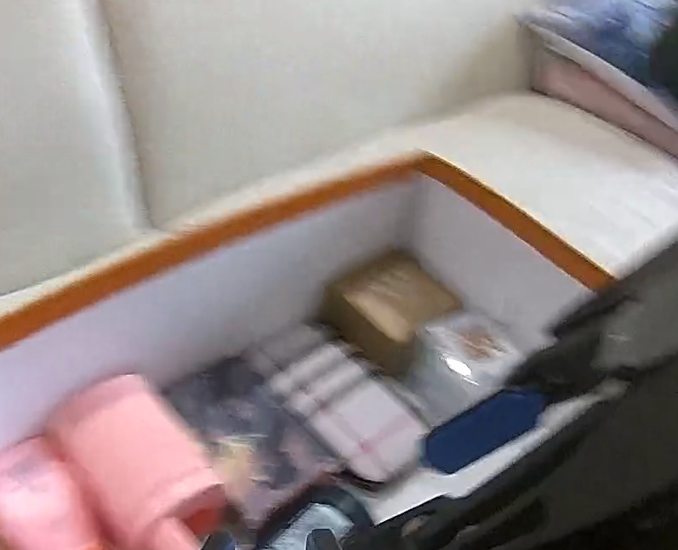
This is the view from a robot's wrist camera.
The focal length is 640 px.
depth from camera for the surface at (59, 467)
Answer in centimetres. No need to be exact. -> 25 centimetres
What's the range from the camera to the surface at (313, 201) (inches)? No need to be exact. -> 13 inches
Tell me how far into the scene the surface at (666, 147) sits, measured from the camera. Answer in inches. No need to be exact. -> 29 inches
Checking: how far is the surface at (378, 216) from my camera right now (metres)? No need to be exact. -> 0.36 metres
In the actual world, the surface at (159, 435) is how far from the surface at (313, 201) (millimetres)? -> 138 millimetres
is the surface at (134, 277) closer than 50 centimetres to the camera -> Yes
